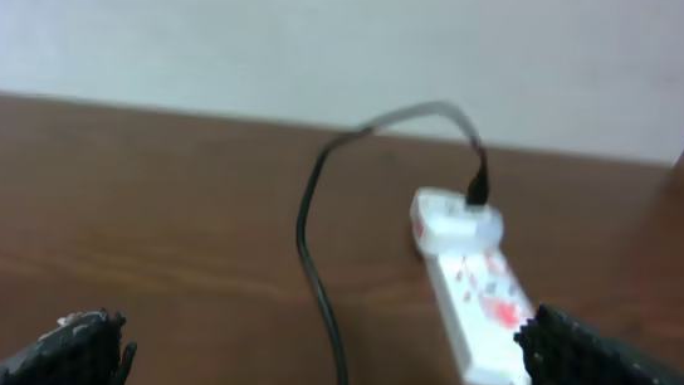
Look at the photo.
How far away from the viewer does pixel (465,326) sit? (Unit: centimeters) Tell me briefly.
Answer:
The depth of pixel (465,326) is 28.6cm.
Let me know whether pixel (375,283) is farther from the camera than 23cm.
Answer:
yes
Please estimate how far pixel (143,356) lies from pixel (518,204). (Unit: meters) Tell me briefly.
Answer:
The direct distance between pixel (143,356) and pixel (518,204) works out to 0.410m.
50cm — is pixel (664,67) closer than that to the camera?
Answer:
no
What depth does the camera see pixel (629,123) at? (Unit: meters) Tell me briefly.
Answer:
The distance from the camera to pixel (629,123) is 0.636m.
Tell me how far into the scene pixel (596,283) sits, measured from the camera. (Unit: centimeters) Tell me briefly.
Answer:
Measured from the camera, pixel (596,283) is 37.6cm away.
